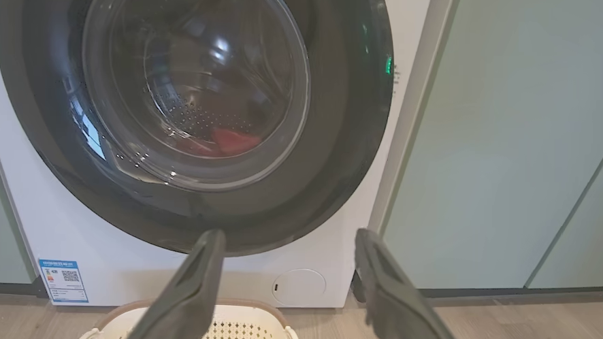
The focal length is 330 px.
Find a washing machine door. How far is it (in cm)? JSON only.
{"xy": [341, 142], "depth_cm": 48.5}
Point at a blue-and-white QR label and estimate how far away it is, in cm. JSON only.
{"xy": [64, 281], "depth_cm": 62.8}
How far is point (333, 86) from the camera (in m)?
0.454
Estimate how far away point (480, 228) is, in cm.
67.7
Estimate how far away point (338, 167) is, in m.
0.490
